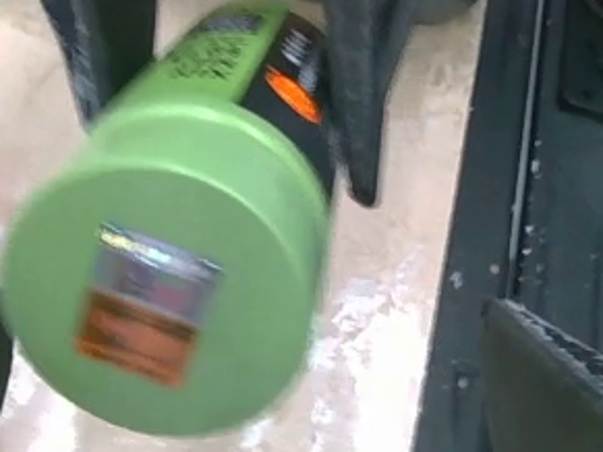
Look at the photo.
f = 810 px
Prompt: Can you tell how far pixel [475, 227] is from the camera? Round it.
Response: 0.44 m

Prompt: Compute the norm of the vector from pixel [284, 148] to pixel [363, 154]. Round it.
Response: 0.04 m

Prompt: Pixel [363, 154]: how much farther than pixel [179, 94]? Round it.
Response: 0.04 m

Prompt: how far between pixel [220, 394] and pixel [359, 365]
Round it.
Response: 0.27 m

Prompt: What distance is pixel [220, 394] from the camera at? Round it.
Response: 0.13 m

